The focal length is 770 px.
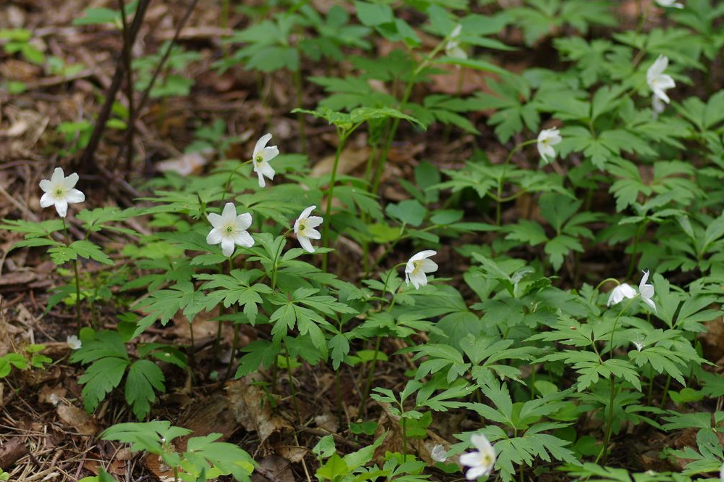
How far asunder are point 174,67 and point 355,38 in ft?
4.14

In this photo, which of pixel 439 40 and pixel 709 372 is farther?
pixel 439 40

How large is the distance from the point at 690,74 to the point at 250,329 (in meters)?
3.38

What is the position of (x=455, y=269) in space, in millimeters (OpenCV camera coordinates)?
(478, 150, 4000)

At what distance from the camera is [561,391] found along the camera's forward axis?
2.98 m

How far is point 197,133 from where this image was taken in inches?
182

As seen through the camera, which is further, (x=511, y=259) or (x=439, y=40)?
(x=439, y=40)

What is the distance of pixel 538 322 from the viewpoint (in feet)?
9.62

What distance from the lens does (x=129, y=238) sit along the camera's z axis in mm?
3938

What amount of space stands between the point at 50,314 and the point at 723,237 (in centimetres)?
314

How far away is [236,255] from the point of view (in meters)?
2.94

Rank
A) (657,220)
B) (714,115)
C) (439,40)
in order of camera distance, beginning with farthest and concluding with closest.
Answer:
(439,40)
(714,115)
(657,220)

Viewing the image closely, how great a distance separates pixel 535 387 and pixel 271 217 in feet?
3.97

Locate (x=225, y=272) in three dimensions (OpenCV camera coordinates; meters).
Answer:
(-0.59, 0.14, 3.34)

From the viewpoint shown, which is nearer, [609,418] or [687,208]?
[609,418]

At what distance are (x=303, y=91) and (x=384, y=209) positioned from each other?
121 cm

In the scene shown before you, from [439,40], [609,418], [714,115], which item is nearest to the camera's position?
[609,418]

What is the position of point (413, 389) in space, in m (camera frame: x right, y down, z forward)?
(0.18, 0.52, 2.71)

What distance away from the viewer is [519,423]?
2600mm

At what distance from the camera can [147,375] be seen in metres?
2.88

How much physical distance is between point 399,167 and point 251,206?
1.61 m

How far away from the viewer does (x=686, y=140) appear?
4.32m

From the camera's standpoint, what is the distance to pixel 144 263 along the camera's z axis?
308cm
